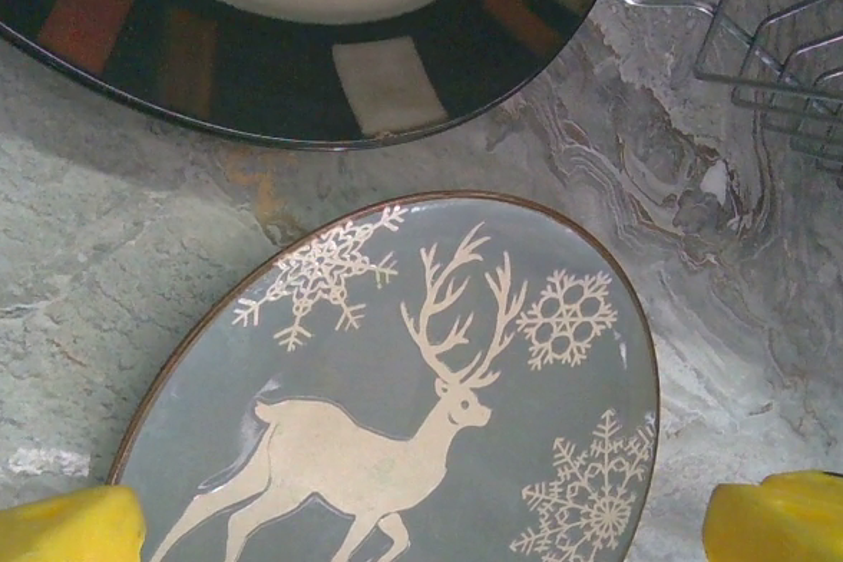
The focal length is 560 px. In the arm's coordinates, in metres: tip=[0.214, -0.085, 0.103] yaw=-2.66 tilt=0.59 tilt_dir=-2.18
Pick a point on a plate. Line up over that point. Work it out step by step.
Plate: at (393, 450)
Where the gripper would land: (279, 381)
Error right in the image ≈ 0.039 m
Error up in the image ≈ -0.033 m
Image right, in the arm's axes = (cos(yaw), sin(yaw)) = (cos(-2.66), sin(-2.66)) = (-0.886, -0.463)
Image up, in the arm's axes = (-sin(yaw), cos(yaw)) = (0.463, -0.886)
Move = error right × image right + error up × image up = 0.039 × (-0.886, -0.463) + (-0.033) × (0.463, -0.886) = (-0.050, 0.011) m
New position = tip + move = (0.214, -0.085) + (-0.050, 0.011) = (0.164, -0.074) m
Length of the move = √((-0.050)² + 0.011²) = 0.051 m
Lined up already (within 0.02 m)? 0.051 ≥ 0.02, so no
